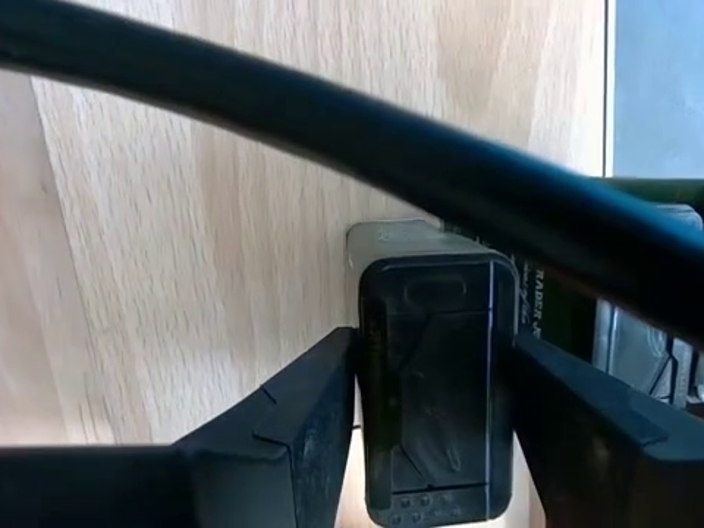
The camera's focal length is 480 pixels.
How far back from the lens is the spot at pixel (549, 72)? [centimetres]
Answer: 17.4
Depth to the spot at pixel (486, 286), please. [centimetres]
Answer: 8.9
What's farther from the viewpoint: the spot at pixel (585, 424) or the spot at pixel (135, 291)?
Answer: spot at pixel (135, 291)
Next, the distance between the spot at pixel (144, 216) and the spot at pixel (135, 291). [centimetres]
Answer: 2.4
